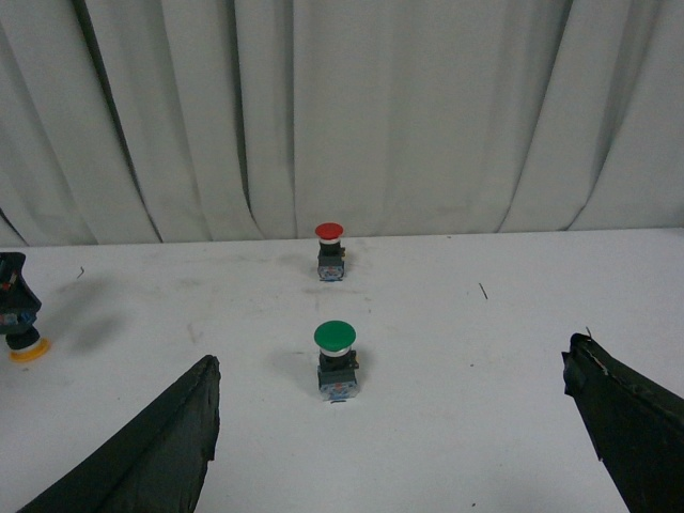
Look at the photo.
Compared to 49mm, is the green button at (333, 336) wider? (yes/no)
No
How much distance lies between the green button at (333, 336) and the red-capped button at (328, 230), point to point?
222mm
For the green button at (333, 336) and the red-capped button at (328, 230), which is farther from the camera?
The red-capped button
